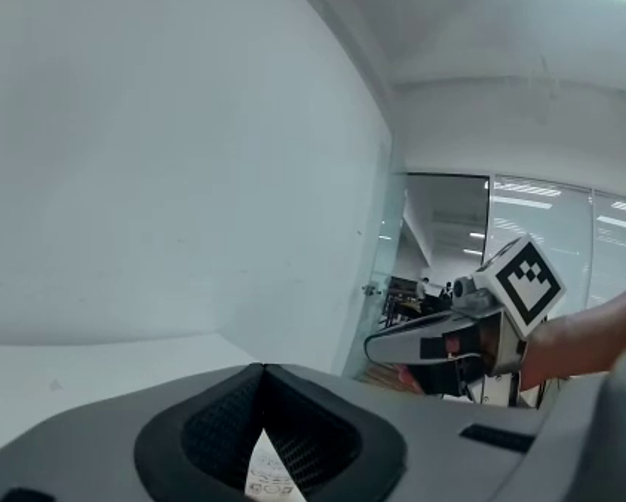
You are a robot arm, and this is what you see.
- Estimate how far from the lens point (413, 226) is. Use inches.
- 167.9 inches.
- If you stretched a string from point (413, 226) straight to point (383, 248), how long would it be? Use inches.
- 101.2 inches.
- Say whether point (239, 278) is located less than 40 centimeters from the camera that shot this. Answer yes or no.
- No.
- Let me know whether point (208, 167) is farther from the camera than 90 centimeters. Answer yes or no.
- No.
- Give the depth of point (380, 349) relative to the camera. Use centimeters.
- 20.9 centimeters.
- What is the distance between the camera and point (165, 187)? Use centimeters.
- 52.0 centimeters.
